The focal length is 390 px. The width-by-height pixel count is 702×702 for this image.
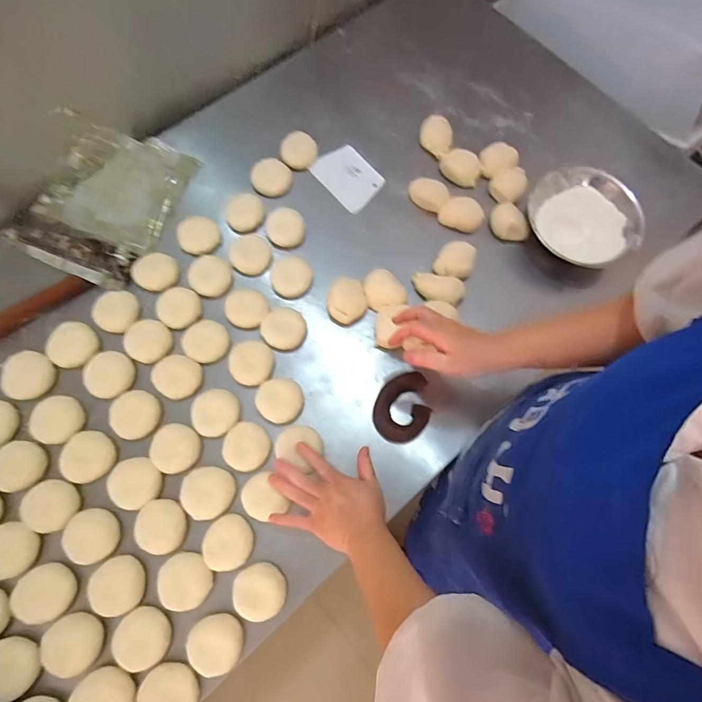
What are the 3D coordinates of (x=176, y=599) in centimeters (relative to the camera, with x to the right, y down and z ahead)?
(-22.7, 32.5, 50.0)

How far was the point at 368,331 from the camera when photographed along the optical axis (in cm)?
63.3

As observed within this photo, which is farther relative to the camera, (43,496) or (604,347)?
(43,496)

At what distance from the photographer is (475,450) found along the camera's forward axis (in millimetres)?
496

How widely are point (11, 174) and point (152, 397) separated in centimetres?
46.9

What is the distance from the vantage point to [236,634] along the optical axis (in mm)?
490

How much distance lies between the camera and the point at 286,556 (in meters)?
0.537

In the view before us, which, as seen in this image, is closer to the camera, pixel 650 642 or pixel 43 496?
pixel 650 642

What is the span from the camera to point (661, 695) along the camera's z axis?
14.5cm

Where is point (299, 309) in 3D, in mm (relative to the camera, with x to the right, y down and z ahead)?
(-83, -66, 645)

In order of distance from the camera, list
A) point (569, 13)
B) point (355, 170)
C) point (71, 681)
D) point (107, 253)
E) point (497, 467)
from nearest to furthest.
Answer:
point (497, 467) < point (71, 681) < point (107, 253) < point (355, 170) < point (569, 13)

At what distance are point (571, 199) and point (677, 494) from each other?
2.122 ft

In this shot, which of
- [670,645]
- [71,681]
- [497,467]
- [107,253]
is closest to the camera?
[670,645]

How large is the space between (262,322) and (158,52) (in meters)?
0.527

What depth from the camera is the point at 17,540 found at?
526mm

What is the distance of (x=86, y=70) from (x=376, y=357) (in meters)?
0.713

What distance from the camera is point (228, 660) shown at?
47.9 centimetres

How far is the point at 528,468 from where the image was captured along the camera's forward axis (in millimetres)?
334

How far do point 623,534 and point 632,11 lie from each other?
126.0cm

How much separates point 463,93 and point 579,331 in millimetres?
622

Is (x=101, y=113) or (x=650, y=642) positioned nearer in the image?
(x=650, y=642)

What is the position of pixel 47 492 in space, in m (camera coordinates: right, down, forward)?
(-0.422, 0.199, 0.547)

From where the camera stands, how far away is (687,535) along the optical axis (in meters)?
0.160
